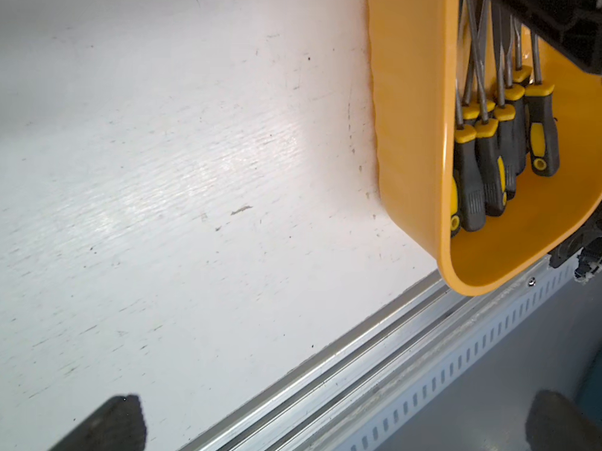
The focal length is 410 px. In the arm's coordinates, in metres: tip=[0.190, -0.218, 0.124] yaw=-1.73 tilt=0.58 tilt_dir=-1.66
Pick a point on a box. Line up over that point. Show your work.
Box: pixel (405, 15)
Going straight down, the gripper lands at: (198, 208)
Error right in the image ≈ 0.083 m
Error up in the image ≈ 0.075 m
Image right, in the arm's axes = (cos(yaw), sin(yaw)) = (cos(-1.73), sin(-1.73)) = (-0.159, -0.987)
Image up, in the arm's axes = (-sin(yaw), cos(yaw)) = (0.987, -0.159)
Move = error right × image right + error up × image up = 0.083 × (-0.159, -0.987) + 0.075 × (0.987, -0.159) = (0.061, -0.094) m
Target = tip + move = (0.190, -0.218) + (0.061, -0.094) = (0.251, -0.312) m
Distance to move = √(0.061² + (-0.094)²) = 0.112 m
Lined up to begin with (within 0.02 m)? 0.112 ≥ 0.02, so no
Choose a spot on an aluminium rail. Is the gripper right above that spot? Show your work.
Aluminium rail: pixel (329, 391)
Going straight down, the gripper lands at: (198, 208)
Error right in the image ≈ 0.068 m
Error up in the image ≈ -0.156 m
Image right, in the arm's axes = (cos(yaw), sin(yaw)) = (cos(-1.73), sin(-1.73)) = (-0.159, -0.987)
Image up, in the arm's axes = (-sin(yaw), cos(yaw)) = (0.987, -0.159)
Move = error right × image right + error up × image up = 0.068 × (-0.159, -0.987) + (-0.156) × (0.987, -0.159) = (-0.165, -0.042) m
Target = tip + move = (0.190, -0.218) + (-0.165, -0.042) = (0.025, -0.260) m
Distance to move = √((-0.165)² + (-0.042)²) = 0.170 m
Lined up (within 0.02 m)? 0.170 ≥ 0.02, so no
